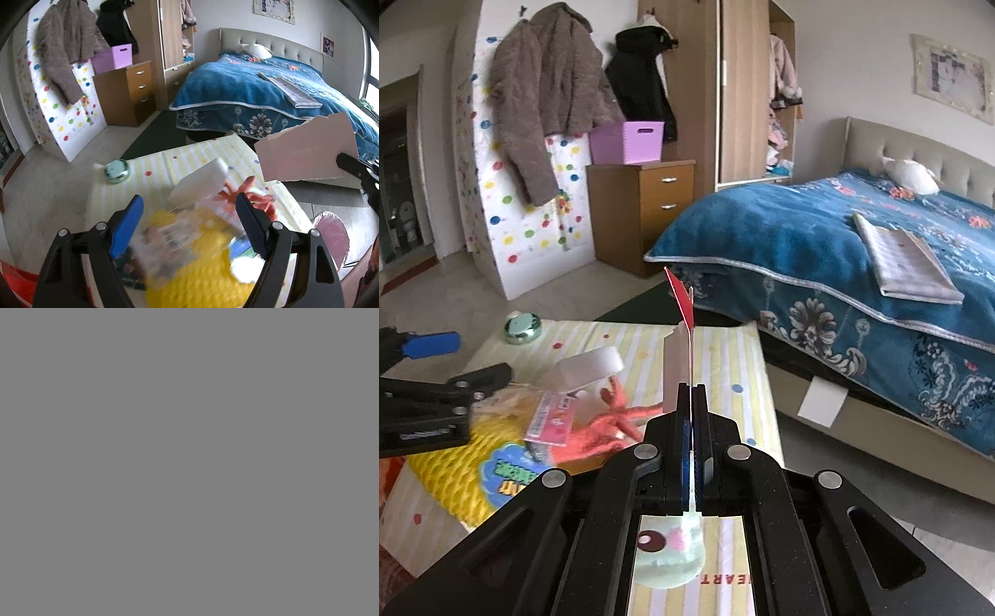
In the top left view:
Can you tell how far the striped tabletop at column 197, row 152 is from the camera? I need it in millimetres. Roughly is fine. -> approximately 392 millimetres
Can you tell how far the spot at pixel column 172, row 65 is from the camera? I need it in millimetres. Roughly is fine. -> approximately 1409 millimetres
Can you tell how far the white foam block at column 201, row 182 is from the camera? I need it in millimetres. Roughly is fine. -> approximately 210 millimetres
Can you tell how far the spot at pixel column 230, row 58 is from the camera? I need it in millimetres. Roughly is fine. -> approximately 1346 millimetres
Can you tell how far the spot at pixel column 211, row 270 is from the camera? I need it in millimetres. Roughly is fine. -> approximately 111 millimetres
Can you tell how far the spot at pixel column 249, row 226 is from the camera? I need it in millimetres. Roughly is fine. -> approximately 77 millimetres
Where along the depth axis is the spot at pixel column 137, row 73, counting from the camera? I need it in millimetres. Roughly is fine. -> approximately 1088 millimetres
